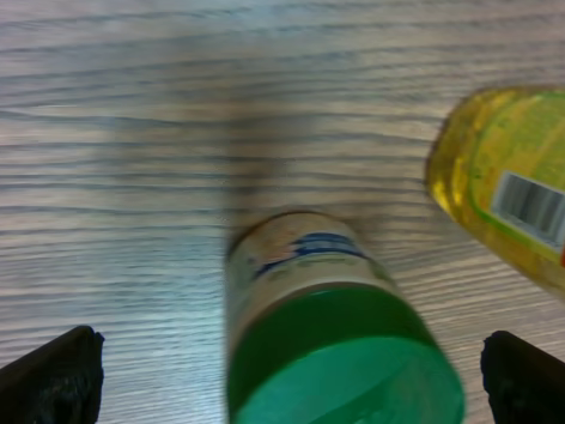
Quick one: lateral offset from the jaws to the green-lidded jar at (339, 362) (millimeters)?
right: 9 millimeters
